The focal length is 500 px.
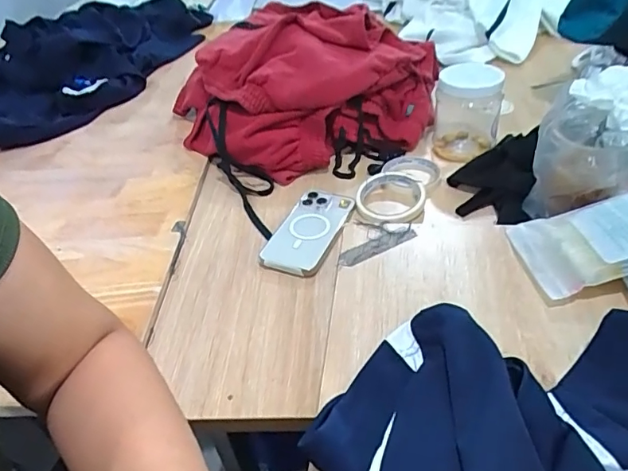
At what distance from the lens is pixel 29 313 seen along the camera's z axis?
278 millimetres

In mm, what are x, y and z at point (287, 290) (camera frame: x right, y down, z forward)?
(-31, 66, 591)

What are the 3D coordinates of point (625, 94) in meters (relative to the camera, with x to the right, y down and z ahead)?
(0.307, -0.139, 0.493)

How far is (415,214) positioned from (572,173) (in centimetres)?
19.9

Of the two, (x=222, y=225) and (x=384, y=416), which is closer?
(x=384, y=416)

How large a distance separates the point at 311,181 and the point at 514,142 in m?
0.306

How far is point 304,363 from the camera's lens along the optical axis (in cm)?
51.1

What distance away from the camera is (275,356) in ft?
1.718

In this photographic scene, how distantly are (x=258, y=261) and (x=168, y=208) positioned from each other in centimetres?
19.1

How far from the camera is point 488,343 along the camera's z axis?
0.417 m

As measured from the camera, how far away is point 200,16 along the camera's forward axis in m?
1.285

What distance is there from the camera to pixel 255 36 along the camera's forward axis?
0.854 meters

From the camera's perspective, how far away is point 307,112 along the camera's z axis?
75.3cm

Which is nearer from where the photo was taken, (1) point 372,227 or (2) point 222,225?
(1) point 372,227

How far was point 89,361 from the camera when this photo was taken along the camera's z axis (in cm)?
30.9

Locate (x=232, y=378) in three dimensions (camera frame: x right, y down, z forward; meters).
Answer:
(-0.083, 0.145, 0.502)

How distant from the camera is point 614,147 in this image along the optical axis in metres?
0.496

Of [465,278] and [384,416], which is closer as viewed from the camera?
[384,416]

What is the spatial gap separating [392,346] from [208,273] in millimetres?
263

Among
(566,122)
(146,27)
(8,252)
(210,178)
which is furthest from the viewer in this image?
(146,27)

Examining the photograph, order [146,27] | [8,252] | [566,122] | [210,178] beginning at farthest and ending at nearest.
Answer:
1. [146,27]
2. [210,178]
3. [566,122]
4. [8,252]

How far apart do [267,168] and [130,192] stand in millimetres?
214

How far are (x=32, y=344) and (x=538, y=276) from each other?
0.447 meters
